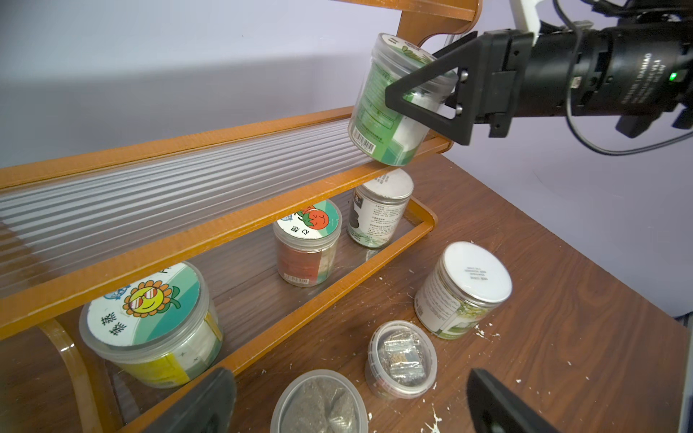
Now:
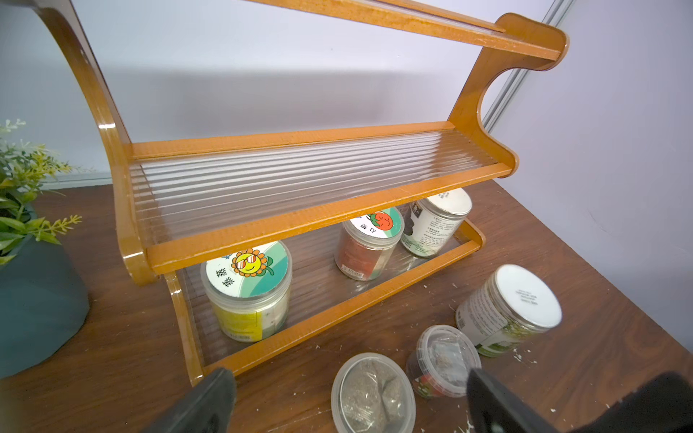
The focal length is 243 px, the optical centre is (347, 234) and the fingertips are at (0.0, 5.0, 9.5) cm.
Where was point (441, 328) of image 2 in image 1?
[393, 324]
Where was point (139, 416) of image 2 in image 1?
out of view
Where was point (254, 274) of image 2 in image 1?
[154, 312]
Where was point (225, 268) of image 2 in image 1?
[114, 311]
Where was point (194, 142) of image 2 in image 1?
[54, 164]
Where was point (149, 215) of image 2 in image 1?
out of view
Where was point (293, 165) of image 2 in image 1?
[194, 173]
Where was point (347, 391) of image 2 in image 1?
[288, 422]
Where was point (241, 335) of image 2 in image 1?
[161, 382]
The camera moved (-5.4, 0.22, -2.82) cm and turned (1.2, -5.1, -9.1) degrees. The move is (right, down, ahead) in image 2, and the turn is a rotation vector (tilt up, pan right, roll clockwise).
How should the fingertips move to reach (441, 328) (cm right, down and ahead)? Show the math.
In image 1: (393, 324)
Lens distortion: small
Without the rotation = (393, 324) rotated by (-1.2, 5.1, 9.1) degrees = (400, 340)
Disparity in x = 400 − 441 = -41 px
Pixels from centre = 400 − 347 = 53 px
Depth = (focal length × move right − pixels from centre × move ahead) / disparity = (243 × (-5.4) − 53 × (-2.82)) / (-41) = (-1312.2 − (-149.46)) / (-41) = -1162.74 / (-41) = 28.4 cm
Right of the camera ≈ 10.9 cm
Down from the camera ≈ 10.2 cm
From the fingertips = (right, down, depth) − fingertips = (10.9, 10.2, 28.4) − (0.0, 5.0, 9.5) = (10.9, 5.2, 18.9) cm
Would closing now pinch that exact spot? no
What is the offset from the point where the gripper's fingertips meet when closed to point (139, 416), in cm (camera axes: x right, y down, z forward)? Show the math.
In image 1: out of view, so can't triangulate
Depth ≈ 22.8 cm
Right of the camera ≈ -19.6 cm
Down from the camera ≈ 15.9 cm
From the fingertips = (right, down, depth) − fingertips = (-19.6, 15.9, 22.8) − (0.0, 5.0, 9.5) = (-19.6, 10.9, 13.3) cm
Would closing now pinch that exact spot? no
